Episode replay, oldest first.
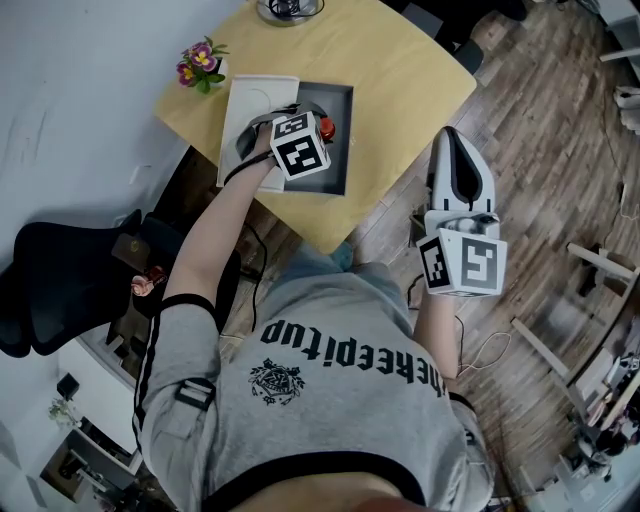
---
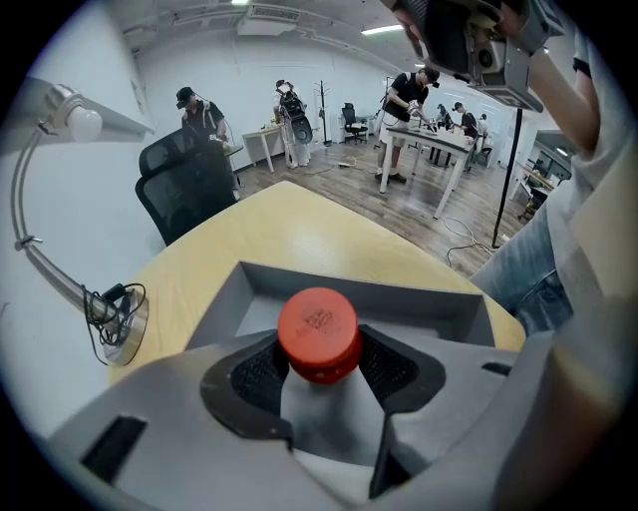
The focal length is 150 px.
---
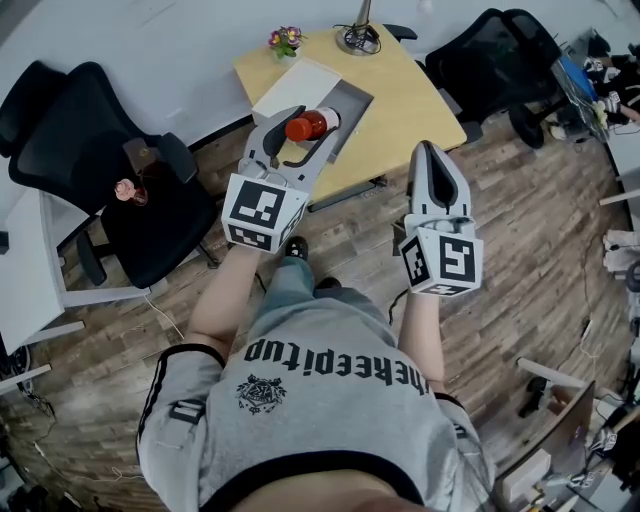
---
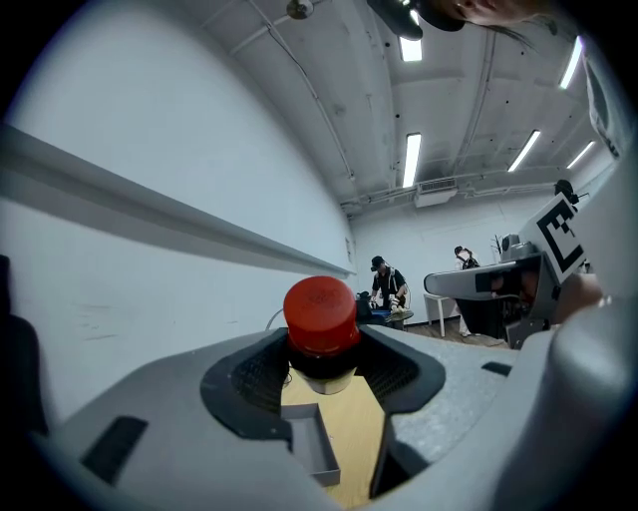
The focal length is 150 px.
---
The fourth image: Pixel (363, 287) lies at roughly 3.93m from the camera.
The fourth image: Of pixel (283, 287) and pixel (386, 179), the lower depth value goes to pixel (283, 287).
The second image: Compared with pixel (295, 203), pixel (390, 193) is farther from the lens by 1.46m.
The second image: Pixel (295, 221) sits 0.28m from the camera.
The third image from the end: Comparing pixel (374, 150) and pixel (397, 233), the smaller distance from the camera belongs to pixel (397, 233).
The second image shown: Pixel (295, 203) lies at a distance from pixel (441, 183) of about 2.84m.
